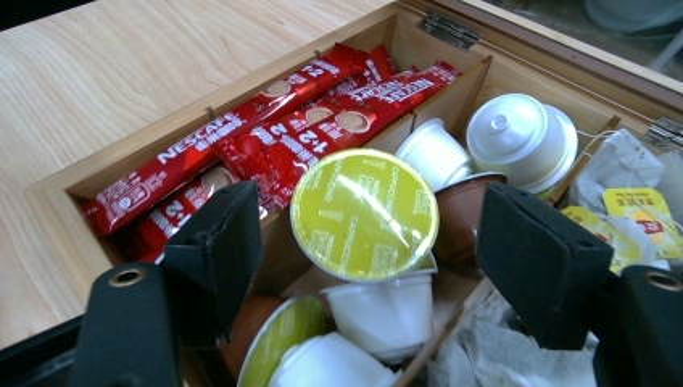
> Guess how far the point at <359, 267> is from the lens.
114mm.
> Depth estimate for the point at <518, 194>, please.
88mm.
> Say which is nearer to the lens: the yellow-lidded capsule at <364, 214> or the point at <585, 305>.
The point at <585, 305>.
